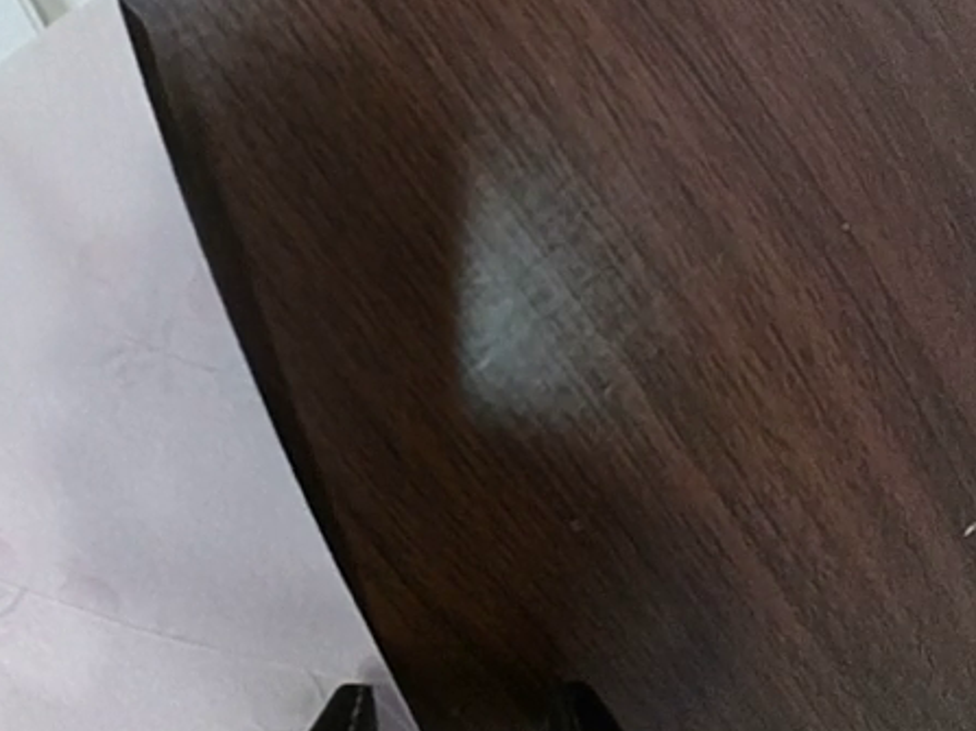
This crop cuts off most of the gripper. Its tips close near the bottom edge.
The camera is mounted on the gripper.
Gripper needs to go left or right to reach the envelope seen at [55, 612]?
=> Left.
